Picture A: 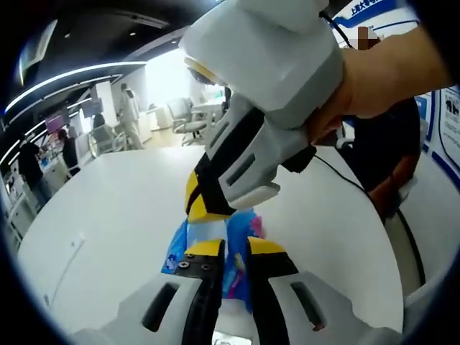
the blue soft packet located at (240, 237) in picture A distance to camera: 0.139 m
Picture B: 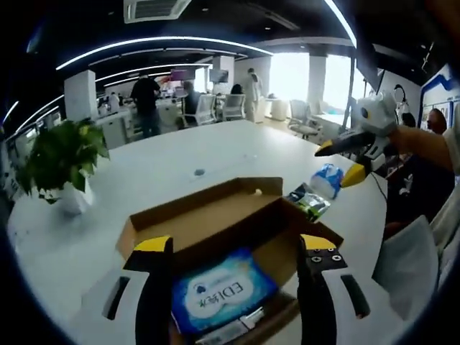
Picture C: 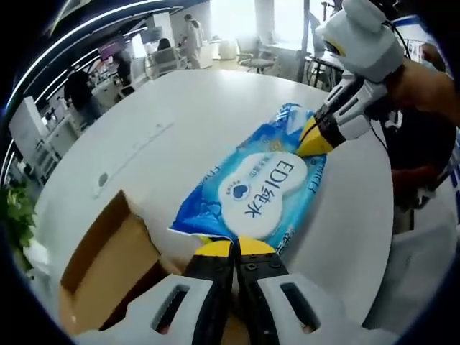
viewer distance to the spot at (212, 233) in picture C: 0.121 m
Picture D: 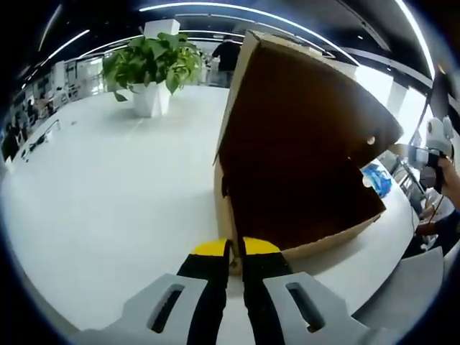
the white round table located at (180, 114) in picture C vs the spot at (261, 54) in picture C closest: the white round table located at (180, 114) in picture C
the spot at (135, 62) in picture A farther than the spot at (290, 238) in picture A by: 2.967 m
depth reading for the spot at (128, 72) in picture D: 0.278 m
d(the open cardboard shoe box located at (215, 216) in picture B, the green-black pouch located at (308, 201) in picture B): 0.276 m
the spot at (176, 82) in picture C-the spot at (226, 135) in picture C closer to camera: the spot at (226, 135) in picture C
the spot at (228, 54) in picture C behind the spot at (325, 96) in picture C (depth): 2.955 m
